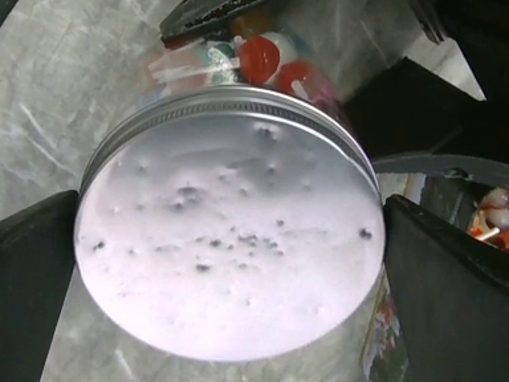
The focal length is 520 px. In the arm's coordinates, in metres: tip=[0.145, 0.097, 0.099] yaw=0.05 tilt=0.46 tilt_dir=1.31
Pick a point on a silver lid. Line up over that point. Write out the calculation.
Silver lid: pixel (229, 228)
Spot straight below the gripper: (226, 204)
Error right in the image ~ 0.000 m
Error up in the image ~ 0.002 m
Image right, in the arm's axes = (cos(yaw), sin(yaw)) = (cos(0.05), sin(0.05)) = (0.999, 0.050)
Image up, in the arm's axes = (-sin(yaw), cos(yaw)) = (-0.050, 0.999)
Move = error right * image right + error up * image up = 0.000 * (0.999, 0.050) + 0.002 * (-0.050, 0.999) = (0.000, 0.002) m
Target = tip + move = (0.145, 0.097) + (0.000, 0.002) = (0.145, 0.099) m
Length of the move = sqrt(0.000**2 + 0.002**2) = 0.002 m
Lined up before the move (within 0.02 m)? 0.002 < 0.02, so yes
